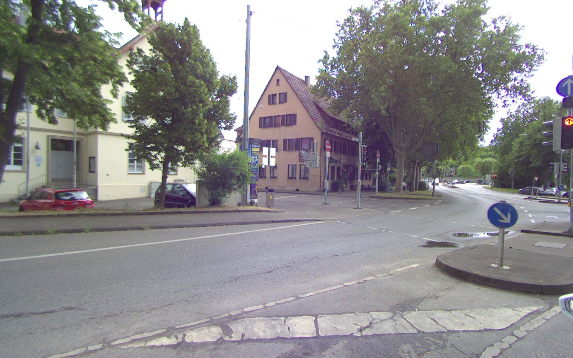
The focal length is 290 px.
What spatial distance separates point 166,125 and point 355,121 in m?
26.9

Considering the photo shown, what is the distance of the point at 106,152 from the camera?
20.7 m

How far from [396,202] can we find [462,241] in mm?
13082

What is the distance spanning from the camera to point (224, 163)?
11.8 metres

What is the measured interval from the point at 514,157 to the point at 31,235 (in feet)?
247

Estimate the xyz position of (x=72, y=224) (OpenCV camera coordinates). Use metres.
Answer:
(-5.51, 1.07, 7.50)

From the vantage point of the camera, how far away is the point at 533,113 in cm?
7190

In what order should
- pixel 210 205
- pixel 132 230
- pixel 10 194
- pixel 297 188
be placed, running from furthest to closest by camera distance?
pixel 297 188 > pixel 10 194 > pixel 210 205 > pixel 132 230

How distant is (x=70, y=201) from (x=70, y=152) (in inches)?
482

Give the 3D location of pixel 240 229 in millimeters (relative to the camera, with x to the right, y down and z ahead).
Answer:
(-1369, 1327, 8314)

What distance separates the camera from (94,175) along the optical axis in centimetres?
2038

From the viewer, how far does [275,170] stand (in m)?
35.5

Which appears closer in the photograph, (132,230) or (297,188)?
(132,230)

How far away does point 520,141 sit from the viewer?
198 ft

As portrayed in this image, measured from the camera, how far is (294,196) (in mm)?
24368

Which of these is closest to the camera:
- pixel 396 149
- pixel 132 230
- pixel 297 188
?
pixel 132 230

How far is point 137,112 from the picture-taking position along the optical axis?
35.6 ft

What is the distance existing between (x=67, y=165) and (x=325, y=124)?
82.7ft

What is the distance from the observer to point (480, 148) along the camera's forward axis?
5097 cm

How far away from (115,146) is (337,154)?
947 inches

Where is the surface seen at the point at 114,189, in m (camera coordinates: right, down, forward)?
(-12.52, 0.55, 21.15)

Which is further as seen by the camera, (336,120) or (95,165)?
(336,120)

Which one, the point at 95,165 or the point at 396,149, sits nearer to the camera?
the point at 95,165
